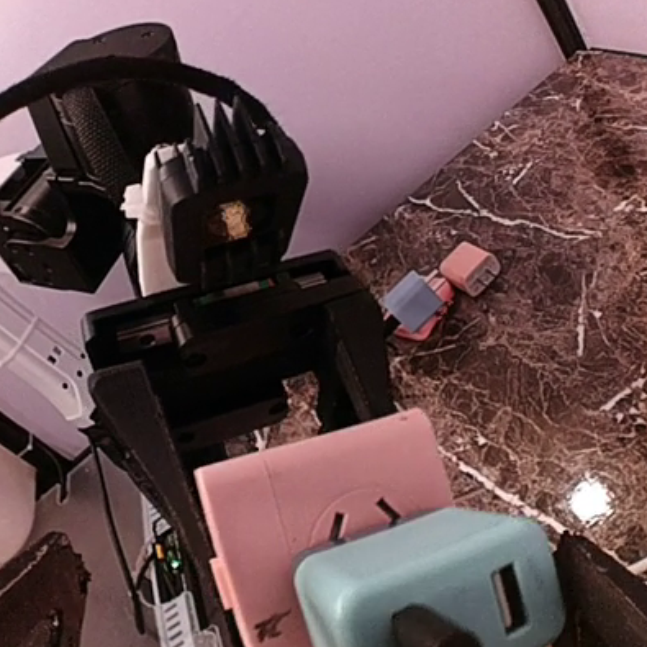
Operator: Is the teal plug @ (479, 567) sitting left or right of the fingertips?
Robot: I'd say right.
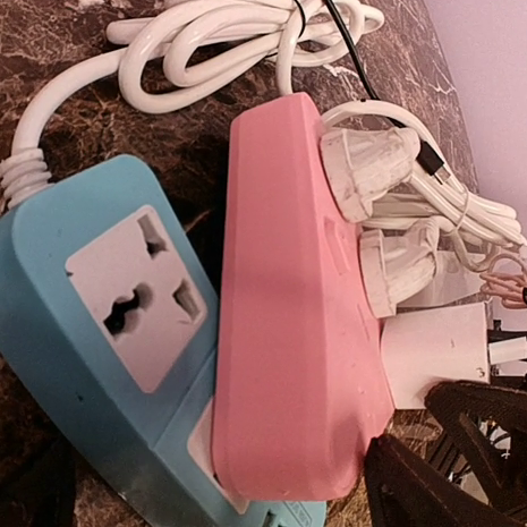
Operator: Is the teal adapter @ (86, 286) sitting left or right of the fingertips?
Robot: I'd say left.
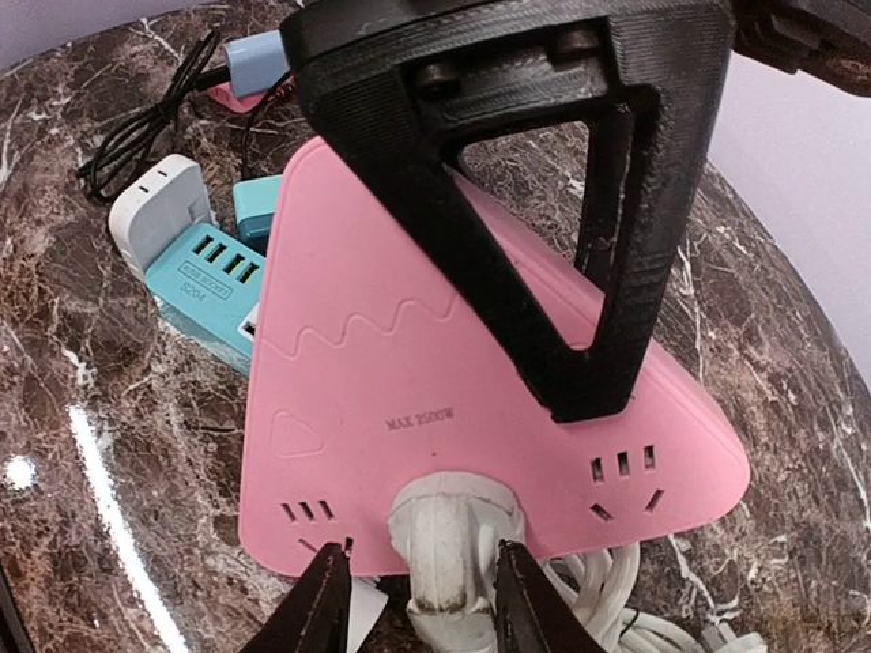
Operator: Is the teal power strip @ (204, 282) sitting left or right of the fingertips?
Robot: I'd say left.
